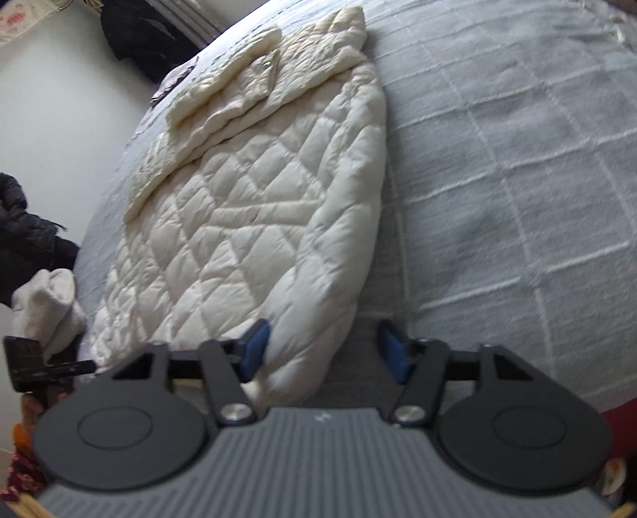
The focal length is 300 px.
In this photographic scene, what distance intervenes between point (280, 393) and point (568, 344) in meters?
0.143

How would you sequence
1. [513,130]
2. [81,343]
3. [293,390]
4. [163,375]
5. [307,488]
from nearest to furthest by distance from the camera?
[307,488] → [163,375] → [293,390] → [513,130] → [81,343]

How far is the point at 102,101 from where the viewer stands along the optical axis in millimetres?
1552

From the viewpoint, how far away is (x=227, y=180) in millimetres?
292

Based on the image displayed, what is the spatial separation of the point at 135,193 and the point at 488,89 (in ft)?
1.793

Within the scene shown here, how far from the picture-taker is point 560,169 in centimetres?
13.3

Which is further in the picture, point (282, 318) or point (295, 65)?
point (295, 65)

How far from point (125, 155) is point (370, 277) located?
52.62 inches

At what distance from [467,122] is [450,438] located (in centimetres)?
21.2

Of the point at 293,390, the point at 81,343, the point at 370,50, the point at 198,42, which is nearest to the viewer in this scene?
the point at 293,390

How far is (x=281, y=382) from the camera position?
0.408 feet

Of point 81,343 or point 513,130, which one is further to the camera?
point 81,343

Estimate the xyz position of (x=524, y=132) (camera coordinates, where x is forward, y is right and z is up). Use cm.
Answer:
(15.5, 13.9, 8.6)

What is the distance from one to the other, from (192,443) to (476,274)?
15.1 centimetres

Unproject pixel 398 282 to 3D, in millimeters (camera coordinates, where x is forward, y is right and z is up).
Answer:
(171, 45, -15)

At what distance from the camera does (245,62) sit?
370 millimetres

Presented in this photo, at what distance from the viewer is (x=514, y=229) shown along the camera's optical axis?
141 mm

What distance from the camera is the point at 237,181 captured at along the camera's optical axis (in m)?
0.286

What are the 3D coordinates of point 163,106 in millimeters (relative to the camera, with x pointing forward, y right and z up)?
(1039, -695, 662)

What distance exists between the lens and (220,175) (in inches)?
11.92

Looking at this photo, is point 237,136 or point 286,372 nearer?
point 286,372

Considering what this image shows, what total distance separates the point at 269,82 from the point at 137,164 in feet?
2.288

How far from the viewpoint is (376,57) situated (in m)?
0.289
